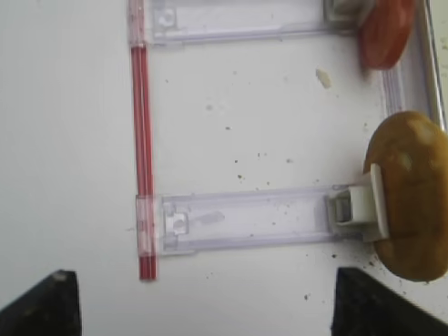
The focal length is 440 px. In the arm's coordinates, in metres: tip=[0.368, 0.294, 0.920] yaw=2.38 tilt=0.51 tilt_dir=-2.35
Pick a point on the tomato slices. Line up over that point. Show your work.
Tomato slices: at (384, 32)
Going straight down, the gripper lands at: (202, 277)
Error right in the picture ≈ 0.105 m
Error up in the picture ≈ 0.138 m
Picture right, in the arm's axes = (cos(yaw), sin(yaw)) = (cos(2.38), sin(2.38)) = (-0.724, 0.690)
Picture up, in the arm's axes = (-sin(yaw), cos(yaw)) = (-0.690, -0.724)
Move = error right × picture right + error up × picture up = 0.105 × (-0.724, 0.690) + 0.138 × (-0.690, -0.724) = (-0.171, -0.027) m
Target = tip + move = (0.368, 0.294) + (-0.171, -0.027) = (0.197, 0.267) m
Distance to move = √((-0.171)² + (-0.027)²) = 0.173 m
Already lined up (within 0.02 m)? 0.173 ≥ 0.02, so no
